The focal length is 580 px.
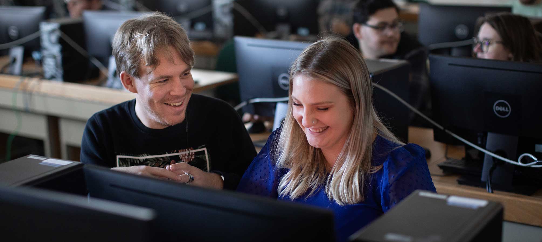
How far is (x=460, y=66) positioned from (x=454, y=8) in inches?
52.1

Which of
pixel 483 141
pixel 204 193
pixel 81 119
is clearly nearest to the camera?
pixel 204 193

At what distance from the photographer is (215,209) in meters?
0.83

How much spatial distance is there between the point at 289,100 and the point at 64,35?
2.19 m

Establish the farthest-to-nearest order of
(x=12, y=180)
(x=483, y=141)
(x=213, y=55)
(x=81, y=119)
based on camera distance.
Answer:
(x=213, y=55)
(x=81, y=119)
(x=483, y=141)
(x=12, y=180)

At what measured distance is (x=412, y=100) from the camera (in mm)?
2775

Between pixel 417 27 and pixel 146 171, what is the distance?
158 inches

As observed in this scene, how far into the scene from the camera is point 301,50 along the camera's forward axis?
1998mm

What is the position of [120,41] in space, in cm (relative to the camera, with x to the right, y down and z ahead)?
(-41, -22, 158)

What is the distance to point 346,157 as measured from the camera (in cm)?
138

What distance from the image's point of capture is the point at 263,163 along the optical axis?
1544 mm

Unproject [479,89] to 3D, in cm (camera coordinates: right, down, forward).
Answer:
(63, -10, 177)

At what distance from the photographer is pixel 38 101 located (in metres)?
3.04

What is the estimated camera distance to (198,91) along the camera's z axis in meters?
2.83

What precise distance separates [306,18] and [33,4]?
2.92 metres

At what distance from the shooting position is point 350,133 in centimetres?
137

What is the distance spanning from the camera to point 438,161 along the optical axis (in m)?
2.02

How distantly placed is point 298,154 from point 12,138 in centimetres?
273

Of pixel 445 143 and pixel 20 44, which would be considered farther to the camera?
pixel 20 44

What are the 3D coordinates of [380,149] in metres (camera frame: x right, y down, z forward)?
(0.26, 0.07, 1.36)

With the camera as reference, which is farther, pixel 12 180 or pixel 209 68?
pixel 209 68

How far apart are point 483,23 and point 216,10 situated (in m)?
2.45

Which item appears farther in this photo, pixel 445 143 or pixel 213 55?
pixel 213 55
